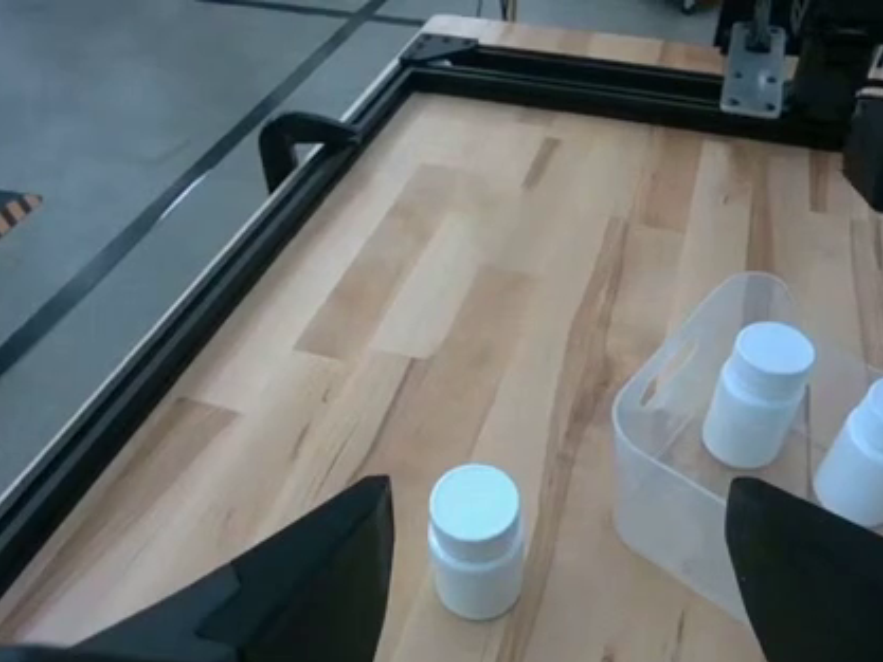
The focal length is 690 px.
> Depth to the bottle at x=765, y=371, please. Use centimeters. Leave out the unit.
32.2
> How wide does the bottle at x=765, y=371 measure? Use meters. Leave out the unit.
0.040
